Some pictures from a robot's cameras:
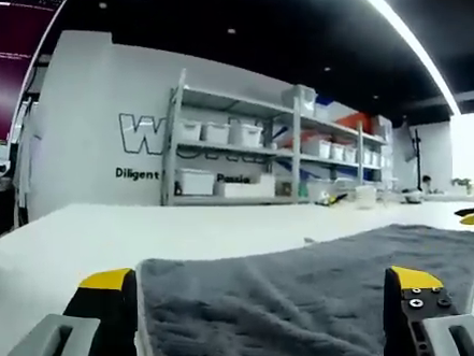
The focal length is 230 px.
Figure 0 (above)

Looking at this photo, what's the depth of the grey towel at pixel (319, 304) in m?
Its depth is about 0.20 m.
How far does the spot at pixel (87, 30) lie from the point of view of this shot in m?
1.96 m or so.
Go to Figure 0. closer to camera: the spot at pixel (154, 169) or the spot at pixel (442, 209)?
It looks like the spot at pixel (442, 209) is nearer.
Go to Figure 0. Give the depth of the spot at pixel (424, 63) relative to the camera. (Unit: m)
Somewhere near 2.04 m.
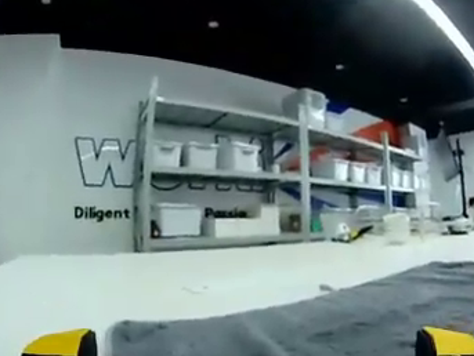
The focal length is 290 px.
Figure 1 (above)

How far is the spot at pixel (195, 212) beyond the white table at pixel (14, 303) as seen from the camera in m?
It's 2.21 m farther away.
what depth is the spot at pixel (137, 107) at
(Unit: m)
Roughly 2.79 m.
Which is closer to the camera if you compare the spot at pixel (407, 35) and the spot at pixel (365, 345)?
The spot at pixel (365, 345) is in front.
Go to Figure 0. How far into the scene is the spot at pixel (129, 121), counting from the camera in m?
2.48 m from the camera.
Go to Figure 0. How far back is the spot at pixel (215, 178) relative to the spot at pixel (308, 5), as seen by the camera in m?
Close to 1.14 m.
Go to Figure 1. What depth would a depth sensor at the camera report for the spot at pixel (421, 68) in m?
Roughly 3.13 m.
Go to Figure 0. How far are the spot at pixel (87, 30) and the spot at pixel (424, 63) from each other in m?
Roughly 4.51 m.
